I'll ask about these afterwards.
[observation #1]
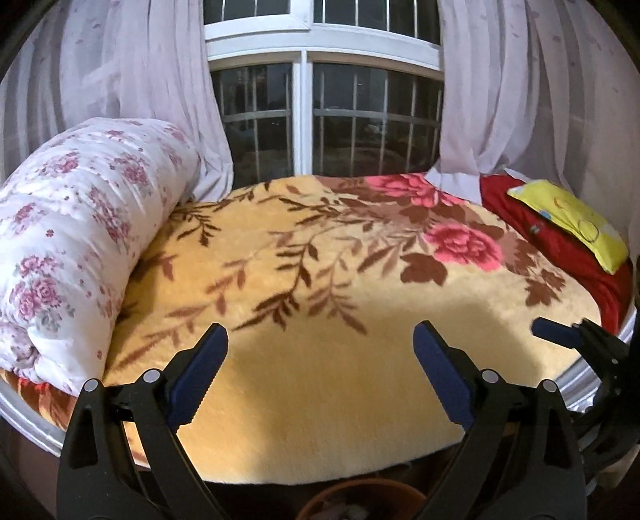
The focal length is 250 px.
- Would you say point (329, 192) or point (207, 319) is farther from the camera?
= point (329, 192)
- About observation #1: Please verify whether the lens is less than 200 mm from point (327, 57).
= no
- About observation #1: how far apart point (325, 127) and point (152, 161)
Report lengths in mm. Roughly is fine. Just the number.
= 565
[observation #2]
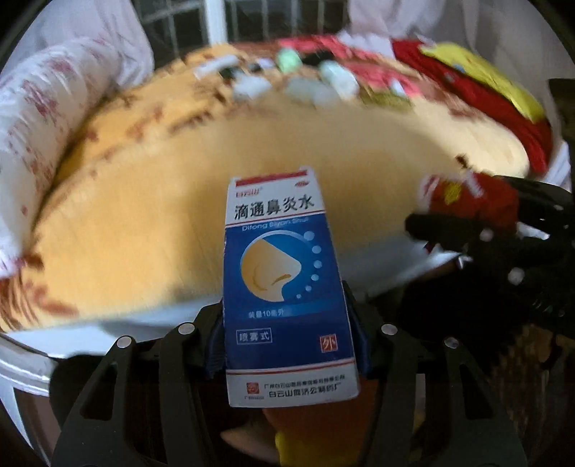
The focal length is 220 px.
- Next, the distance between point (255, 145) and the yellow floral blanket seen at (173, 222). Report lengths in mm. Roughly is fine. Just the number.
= 97
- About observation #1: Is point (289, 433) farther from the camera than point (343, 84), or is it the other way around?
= point (343, 84)
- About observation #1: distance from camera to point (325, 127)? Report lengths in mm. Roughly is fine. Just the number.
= 739
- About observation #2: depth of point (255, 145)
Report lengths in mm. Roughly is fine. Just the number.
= 184
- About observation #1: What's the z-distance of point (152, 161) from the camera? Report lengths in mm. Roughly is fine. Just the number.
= 361
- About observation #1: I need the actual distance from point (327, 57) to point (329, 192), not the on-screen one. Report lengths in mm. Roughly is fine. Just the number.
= 393
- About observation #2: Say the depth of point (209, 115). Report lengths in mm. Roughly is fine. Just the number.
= 260
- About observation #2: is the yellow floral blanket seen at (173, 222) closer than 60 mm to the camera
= no
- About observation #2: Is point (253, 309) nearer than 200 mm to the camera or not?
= yes
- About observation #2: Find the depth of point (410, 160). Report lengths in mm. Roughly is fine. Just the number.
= 182
